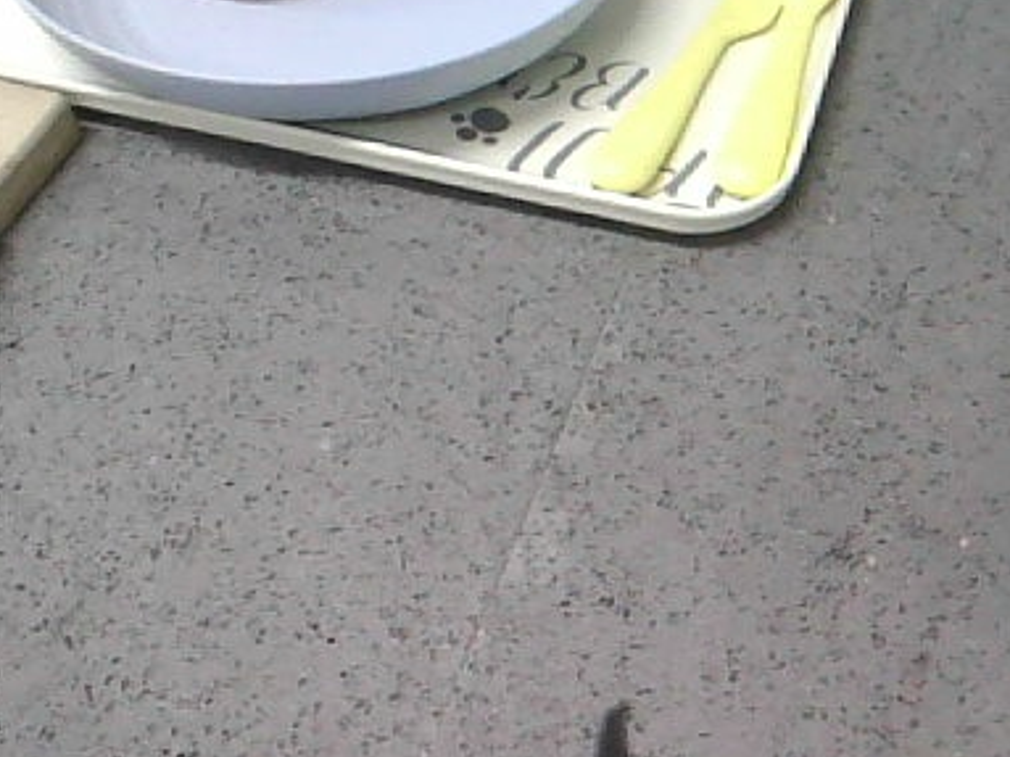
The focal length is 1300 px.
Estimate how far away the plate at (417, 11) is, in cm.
43.3
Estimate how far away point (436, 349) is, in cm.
38.3
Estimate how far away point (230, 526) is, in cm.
34.8
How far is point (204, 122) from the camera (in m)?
0.427
